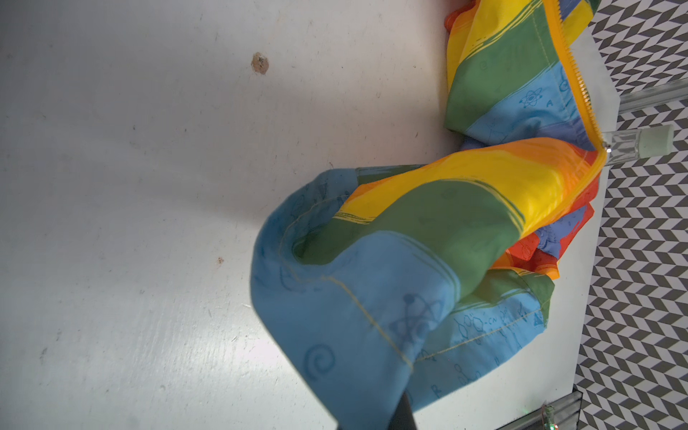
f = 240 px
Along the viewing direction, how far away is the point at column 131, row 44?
Looks like 129mm.

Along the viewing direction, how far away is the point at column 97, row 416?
Looks like 129mm.

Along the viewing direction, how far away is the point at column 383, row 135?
Looks like 231mm.

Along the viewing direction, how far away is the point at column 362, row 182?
Looks like 199mm.

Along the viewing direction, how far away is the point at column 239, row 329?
Looks like 170mm.

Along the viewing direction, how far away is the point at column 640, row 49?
Looks like 515mm.

